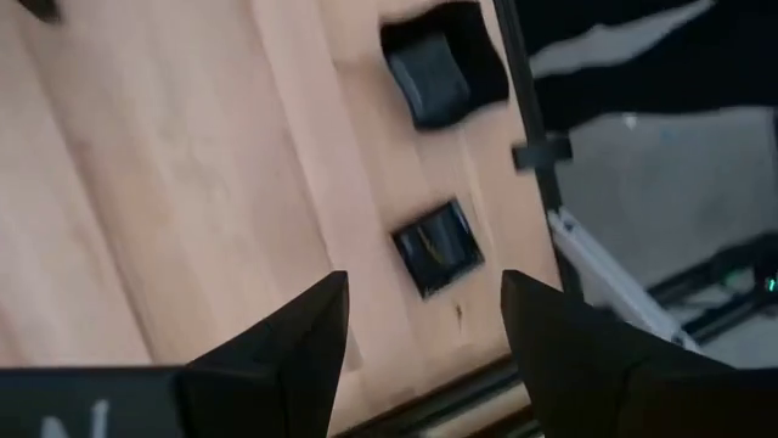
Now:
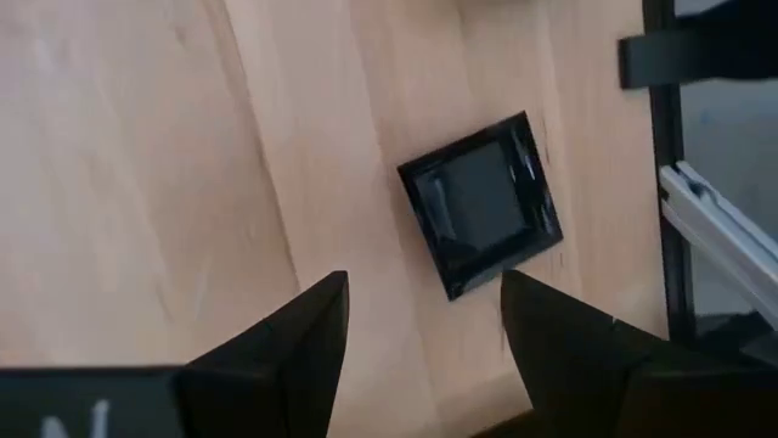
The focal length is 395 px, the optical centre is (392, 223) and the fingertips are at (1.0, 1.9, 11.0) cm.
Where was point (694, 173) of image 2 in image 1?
[567, 214]
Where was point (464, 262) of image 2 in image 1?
[430, 280]
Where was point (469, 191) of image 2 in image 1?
[431, 240]
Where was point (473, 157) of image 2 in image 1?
[432, 220]
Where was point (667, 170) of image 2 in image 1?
[551, 215]
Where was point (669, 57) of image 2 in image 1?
[542, 155]
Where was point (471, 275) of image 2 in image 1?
[434, 287]
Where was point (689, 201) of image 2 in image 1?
[563, 235]
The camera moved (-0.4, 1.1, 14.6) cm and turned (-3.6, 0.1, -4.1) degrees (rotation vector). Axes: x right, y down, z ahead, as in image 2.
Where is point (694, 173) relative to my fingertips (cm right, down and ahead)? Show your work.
Match in image 1: (567, 214)
Lens distortion: small
With the camera's turn undone = (567, 214) rotated by (3.6, -0.1, 4.1) degrees = (568, 202)
Parallax in x = 568 - 694 = -126 px
Pixels from centre = 568 - 392 = 176 px
Depth = (focal length × move right - pixels from centre × move ahead) / parallax = (395 × (-0.4) - 176 × 14.6) / (-126) = (-158 - 2569.6) / (-126) = -2727.6 / (-126) = 21.6 cm
Right of the camera ≈ 16.7 cm
Down from the camera ≈ -2.8 cm
From the fingertips = (right, down, depth) - fingertips = (16.7, -2.8, 21.6) - (1.0, 1.9, 11.0) = (15.7, -4.7, 10.6) cm
Between the fingers? no
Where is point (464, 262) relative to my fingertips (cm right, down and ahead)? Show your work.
Match in image 1: (430, 280)
Lens distortion: small
With the camera's turn undone = (430, 280) rotated by (3.6, -0.1, 4.1) degrees = (426, 257)
Parallax in x = 426 - 464 = -38 px
Pixels from centre = 426 - 392 = 34 px
Depth = (focal length × move right - pixels from centre × move ahead) / parallax = (395 × (-0.4) - 34 × 14.6) / (-38) = (-158 - 496.4) / (-38) = -654.4 / (-38) = 17.2 cm
Right of the camera = (x - centre x) × depth / focal length = (464 - 392) × 17.2 / 395 = 3.1 cm
Down from the camera = (y - centre y) × depth / focal length = (262 - 223) × 17.2 / 395 = 1.7 cm
From the fingertips = (right, down, depth) - fingertips = (3.1, 1.7, 17.2) - (1.0, 1.9, 11.0) = (2.1, -0.2, 6.2) cm
Between the fingers? no
